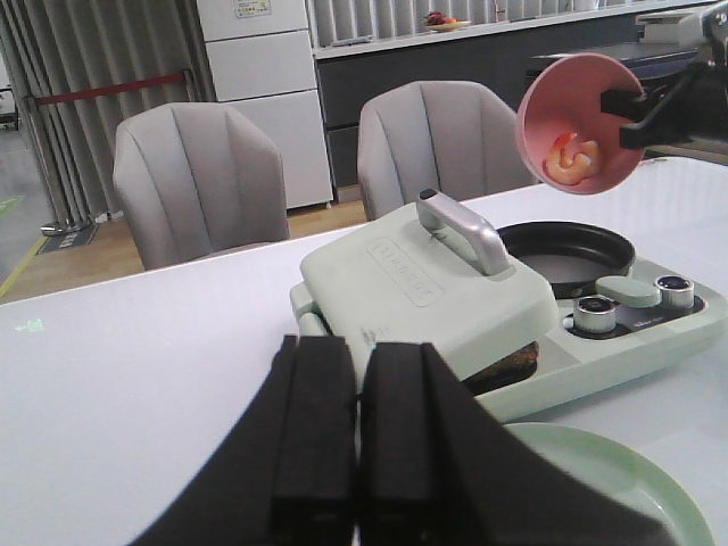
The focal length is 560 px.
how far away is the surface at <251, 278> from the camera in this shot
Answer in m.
About 0.826 meters
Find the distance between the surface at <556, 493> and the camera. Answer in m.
About 0.065 meters
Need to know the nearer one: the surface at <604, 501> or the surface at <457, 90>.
The surface at <604, 501>
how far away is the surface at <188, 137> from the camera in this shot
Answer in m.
About 1.713 meters
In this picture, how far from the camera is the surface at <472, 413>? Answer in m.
About 0.084 meters
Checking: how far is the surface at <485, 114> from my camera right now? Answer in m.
About 1.467 meters
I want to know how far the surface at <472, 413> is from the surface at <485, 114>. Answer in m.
About 1.464 meters
